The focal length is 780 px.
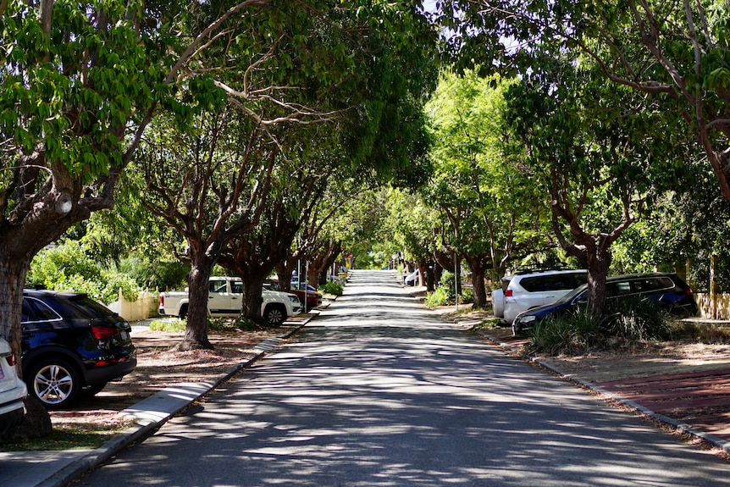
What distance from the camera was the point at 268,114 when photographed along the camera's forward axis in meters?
16.7

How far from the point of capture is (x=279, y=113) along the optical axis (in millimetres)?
16328

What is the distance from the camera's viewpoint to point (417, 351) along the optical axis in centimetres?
1948

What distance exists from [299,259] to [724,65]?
3060 cm

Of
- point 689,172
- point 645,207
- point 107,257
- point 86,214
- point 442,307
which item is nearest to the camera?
point 86,214

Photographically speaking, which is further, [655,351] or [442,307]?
[442,307]

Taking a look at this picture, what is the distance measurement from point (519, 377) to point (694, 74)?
275 inches

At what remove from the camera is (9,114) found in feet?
23.6

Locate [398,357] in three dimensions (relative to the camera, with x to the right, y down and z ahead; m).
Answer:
(0.76, 2.61, 17.78)

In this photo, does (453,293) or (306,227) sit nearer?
(306,227)

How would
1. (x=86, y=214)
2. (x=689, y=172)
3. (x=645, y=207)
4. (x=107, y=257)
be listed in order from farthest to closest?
(x=107, y=257) > (x=645, y=207) > (x=689, y=172) > (x=86, y=214)

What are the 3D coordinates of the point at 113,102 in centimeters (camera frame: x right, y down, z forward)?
(-267, -150, 823)

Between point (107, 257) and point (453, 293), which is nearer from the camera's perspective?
point (107, 257)

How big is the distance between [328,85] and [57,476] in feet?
28.3

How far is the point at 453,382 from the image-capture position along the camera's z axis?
13.7m

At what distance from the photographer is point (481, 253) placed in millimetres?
36750

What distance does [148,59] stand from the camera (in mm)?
10039

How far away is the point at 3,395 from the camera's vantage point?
7012 millimetres

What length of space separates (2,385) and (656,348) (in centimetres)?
1448

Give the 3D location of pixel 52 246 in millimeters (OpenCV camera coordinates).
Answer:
(-13505, 146, 33562)

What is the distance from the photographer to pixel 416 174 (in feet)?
70.6

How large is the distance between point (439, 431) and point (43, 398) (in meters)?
5.56

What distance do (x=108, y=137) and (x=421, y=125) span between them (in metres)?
12.8
